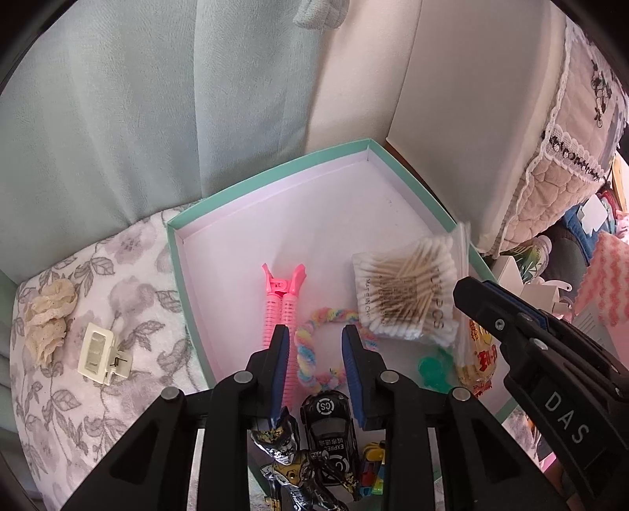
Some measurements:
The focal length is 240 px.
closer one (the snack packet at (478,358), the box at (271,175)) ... The snack packet.
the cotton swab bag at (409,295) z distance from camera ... 14.7cm.
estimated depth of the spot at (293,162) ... 21.8cm.
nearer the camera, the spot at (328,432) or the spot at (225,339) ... The spot at (328,432).
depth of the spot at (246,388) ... 7.0cm.
